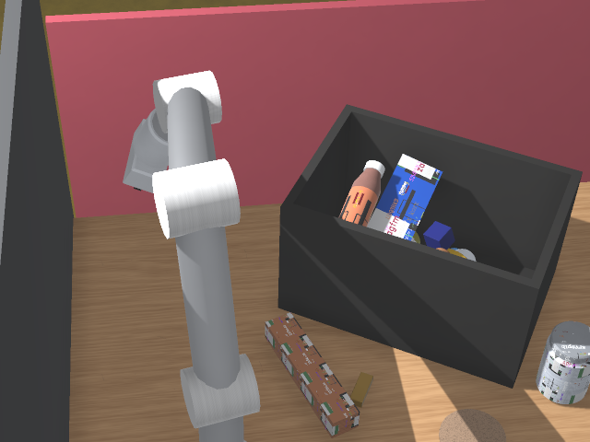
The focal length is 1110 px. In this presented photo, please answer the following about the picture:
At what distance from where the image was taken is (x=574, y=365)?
156.5 centimetres

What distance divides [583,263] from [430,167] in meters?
0.326

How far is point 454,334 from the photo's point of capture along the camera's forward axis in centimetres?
162.4

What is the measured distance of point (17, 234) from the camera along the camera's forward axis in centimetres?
120.3

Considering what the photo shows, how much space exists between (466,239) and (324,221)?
0.353 m

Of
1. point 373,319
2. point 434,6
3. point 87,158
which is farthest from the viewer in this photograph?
point 87,158

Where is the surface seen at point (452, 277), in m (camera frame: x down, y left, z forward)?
(0.079, -0.218, 1.548)

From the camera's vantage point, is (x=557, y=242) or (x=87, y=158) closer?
(x=557, y=242)

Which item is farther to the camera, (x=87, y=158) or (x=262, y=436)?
(x=87, y=158)

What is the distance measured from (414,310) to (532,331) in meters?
0.205

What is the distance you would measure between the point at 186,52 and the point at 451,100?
1.668ft

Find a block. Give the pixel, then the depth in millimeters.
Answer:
[439,236], 1641 millimeters

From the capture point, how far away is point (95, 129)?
2025 mm

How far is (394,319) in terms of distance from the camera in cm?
165.7

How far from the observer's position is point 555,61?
2.050 meters

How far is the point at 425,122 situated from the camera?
2.114m

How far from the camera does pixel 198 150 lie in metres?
1.323

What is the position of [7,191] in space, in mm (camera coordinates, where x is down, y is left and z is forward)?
(-31, 297, 1151)
